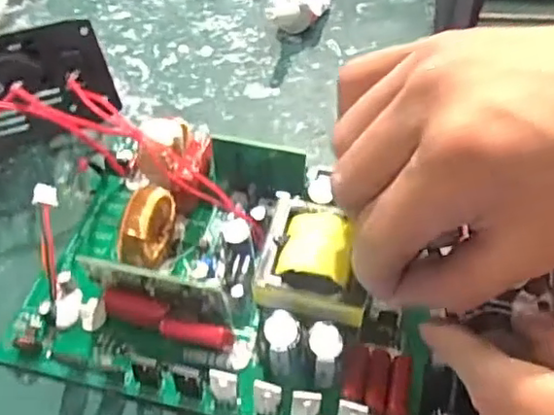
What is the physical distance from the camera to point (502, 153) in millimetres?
172

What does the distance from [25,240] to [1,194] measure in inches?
1.36

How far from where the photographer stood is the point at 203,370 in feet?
0.813

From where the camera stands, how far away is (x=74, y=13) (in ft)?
1.336

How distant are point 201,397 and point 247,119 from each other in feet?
0.517

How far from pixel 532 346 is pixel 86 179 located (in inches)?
8.63

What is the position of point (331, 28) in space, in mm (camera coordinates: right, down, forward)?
(34, -111, 381)

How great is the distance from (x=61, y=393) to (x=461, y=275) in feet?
0.536

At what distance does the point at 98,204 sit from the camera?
30.4 cm

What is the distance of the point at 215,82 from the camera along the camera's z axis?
0.360 meters

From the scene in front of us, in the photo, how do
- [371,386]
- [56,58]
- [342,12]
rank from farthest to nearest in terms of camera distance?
[342,12]
[56,58]
[371,386]

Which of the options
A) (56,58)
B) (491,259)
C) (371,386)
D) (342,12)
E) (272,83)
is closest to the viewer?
(491,259)

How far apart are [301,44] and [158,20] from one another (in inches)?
3.78

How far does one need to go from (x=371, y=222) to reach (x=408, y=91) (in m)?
0.044

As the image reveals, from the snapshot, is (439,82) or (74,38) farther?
(74,38)

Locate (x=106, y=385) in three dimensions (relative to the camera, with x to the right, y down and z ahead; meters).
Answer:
(-0.069, 0.072, 0.254)

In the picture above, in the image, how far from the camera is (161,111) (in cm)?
34.8

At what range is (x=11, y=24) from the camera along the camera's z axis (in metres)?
0.405

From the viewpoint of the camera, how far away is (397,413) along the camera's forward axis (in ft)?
0.768

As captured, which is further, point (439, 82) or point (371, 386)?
point (371, 386)

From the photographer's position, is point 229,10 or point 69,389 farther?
point 229,10

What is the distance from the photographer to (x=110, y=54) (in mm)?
378

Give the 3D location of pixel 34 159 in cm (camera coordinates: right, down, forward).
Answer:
(-12.8, -2.5, 32.6)
